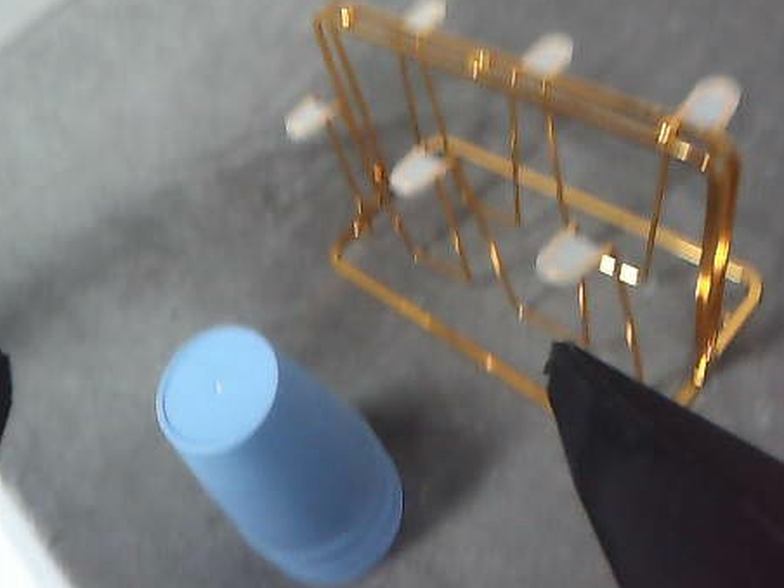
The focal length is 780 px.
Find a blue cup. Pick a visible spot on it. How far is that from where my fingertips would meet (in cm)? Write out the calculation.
Where the fingertips would meet: pixel (285, 370), depth ≈ 12.3 cm
Blue cup: pixel (297, 470), depth ≈ 33.0 cm
Ahead = object depth − fingertip depth = 33.0 − 12.3 = 20.7 cm
Right of the fingertips ≈ 0.7 cm
Down from the fingertips ≈ 9.2 cm
Distance = √(ahead² + right² + down²) = √(20.7² + 0.7² + 9.2²) = 22.7 cm
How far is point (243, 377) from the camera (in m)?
0.333
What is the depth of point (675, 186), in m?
0.482
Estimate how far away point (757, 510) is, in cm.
7.6
